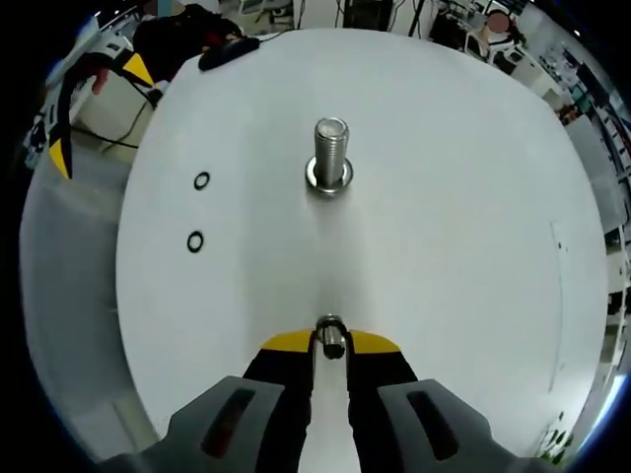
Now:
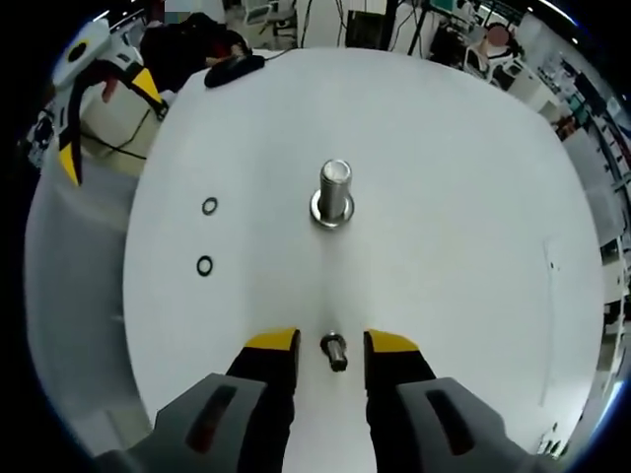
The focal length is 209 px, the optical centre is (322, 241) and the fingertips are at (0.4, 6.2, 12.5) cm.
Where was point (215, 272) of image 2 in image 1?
[206, 248]
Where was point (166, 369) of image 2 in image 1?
[161, 357]
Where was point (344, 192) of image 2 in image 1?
[341, 155]
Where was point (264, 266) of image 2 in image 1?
[257, 239]
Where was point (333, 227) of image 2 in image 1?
[331, 193]
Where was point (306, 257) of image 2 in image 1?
[301, 227]
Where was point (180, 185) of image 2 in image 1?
[173, 165]
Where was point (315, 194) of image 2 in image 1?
[311, 161]
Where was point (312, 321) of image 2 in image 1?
[309, 299]
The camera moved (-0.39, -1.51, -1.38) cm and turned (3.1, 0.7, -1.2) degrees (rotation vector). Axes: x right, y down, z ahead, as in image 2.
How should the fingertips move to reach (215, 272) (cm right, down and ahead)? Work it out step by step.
Match in image 1: (206, 248)
Lens distortion: too large to triangulate
Depth ≈ 16.9 cm
Right of the camera ≈ -9.6 cm
Down from the camera ≈ 2.8 cm
From the fingertips = (right, down, depth) − fingertips = (-9.6, 2.8, 16.9) − (0.4, 6.2, 12.5) = (-10.0, -3.4, 4.4) cm
If I closed now, would that point be between the fingertips? no
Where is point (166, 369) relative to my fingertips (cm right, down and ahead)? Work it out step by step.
Match in image 1: (161, 357)
Lens distortion: too large to triangulate
Depth ≈ 13.9 cm
Right of the camera ≈ -16.1 cm
Down from the camera ≈ 13.2 cm
From the fingertips = (right, down, depth) − fingertips = (-16.1, 13.2, 13.9) − (0.4, 6.2, 12.5) = (-16.5, 7.0, 1.4) cm
If I closed now, would that point be between the fingertips? no
